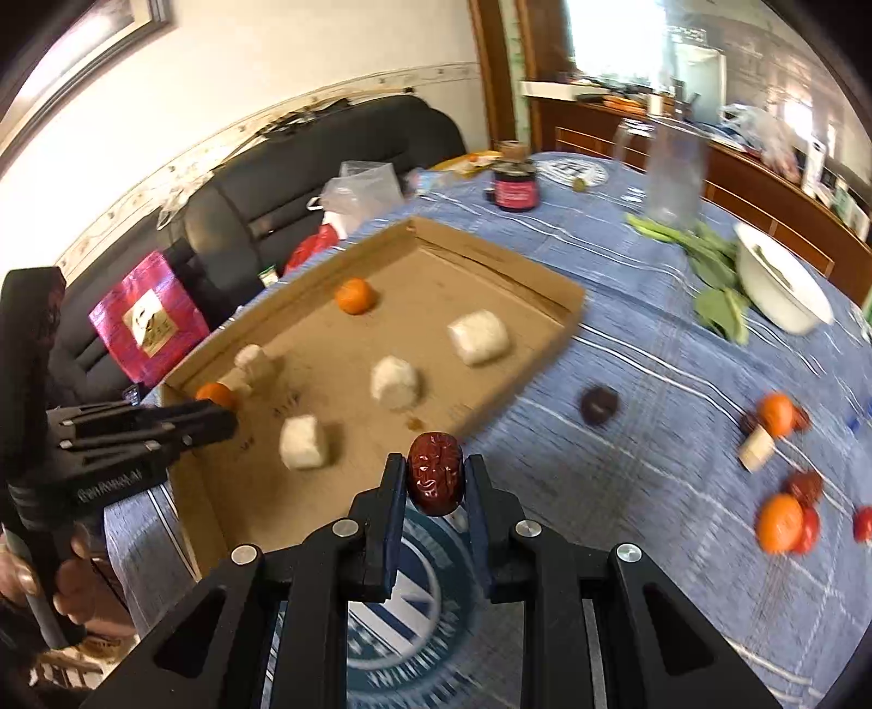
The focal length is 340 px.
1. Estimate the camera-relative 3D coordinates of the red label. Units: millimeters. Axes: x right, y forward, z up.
107, 355, 220
